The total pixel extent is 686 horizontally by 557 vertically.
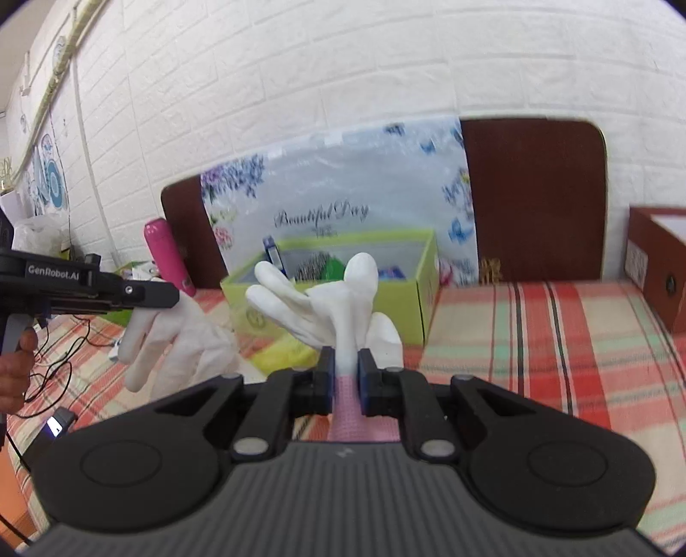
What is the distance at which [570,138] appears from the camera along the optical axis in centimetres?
32.0

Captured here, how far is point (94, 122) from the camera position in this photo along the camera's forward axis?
2.141 feet

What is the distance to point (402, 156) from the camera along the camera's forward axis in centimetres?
42.3

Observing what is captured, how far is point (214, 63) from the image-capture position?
1.531 ft

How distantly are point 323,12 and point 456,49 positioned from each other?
21.6 centimetres

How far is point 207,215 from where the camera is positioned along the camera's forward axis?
598 millimetres

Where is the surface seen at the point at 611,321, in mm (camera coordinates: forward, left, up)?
(289, -330, -52)

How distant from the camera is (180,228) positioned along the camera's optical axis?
0.66 meters

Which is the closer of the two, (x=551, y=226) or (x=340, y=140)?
(x=551, y=226)

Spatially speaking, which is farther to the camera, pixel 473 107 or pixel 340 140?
pixel 340 140

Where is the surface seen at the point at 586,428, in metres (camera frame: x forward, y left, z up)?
(0.051, -0.055, -0.034)

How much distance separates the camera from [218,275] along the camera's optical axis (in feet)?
2.20

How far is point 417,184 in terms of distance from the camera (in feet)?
1.42

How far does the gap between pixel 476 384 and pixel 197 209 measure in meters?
0.66

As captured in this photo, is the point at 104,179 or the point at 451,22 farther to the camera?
the point at 104,179

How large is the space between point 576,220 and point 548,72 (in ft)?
0.72

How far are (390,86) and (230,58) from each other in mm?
308

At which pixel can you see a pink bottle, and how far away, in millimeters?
(165, 253), 627 millimeters
